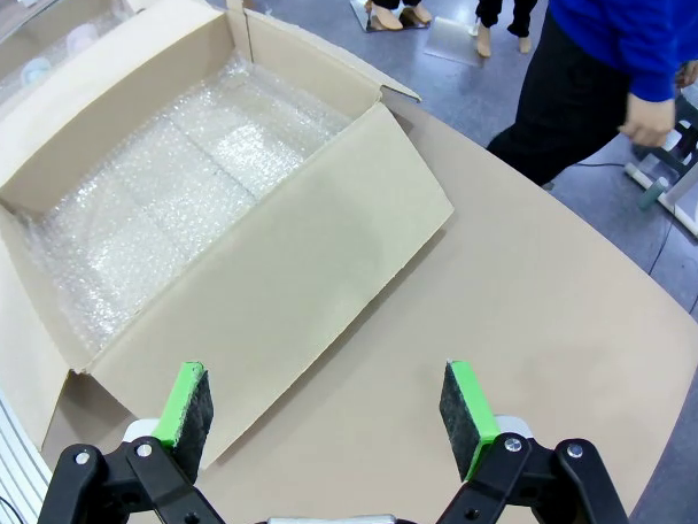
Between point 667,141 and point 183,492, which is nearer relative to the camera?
point 183,492

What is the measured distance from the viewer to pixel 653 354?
36.0cm

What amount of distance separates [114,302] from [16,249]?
4.75 inches

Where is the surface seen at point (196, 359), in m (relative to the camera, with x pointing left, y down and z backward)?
(0.115, 0.072, -0.292)

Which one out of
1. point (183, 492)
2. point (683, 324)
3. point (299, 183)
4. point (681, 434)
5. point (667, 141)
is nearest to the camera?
point (183, 492)

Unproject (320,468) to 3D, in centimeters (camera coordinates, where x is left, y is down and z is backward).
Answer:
(2.4, 17.6, -32.4)

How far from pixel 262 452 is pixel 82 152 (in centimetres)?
38.0

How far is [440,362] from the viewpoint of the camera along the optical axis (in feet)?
1.187

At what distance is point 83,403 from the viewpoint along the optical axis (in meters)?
0.340

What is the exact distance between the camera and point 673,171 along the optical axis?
1.556m

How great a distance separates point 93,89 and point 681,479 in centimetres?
193.0

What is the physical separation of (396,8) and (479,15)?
0.450m

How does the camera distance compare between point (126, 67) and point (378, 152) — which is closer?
point (378, 152)

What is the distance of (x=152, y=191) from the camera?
16.97 inches

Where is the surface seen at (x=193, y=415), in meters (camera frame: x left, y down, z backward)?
(0.045, 0.044, -0.109)

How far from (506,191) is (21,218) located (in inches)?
22.02

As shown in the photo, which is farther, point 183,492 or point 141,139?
point 141,139

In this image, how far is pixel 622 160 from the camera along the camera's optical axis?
160.3cm

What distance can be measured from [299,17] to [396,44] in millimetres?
583

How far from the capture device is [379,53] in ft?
6.048

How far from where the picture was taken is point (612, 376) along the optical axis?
0.352m

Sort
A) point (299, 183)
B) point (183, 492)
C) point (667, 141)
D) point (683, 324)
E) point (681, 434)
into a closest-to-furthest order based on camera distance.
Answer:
point (183, 492)
point (299, 183)
point (683, 324)
point (681, 434)
point (667, 141)

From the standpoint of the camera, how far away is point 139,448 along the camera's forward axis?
83 mm
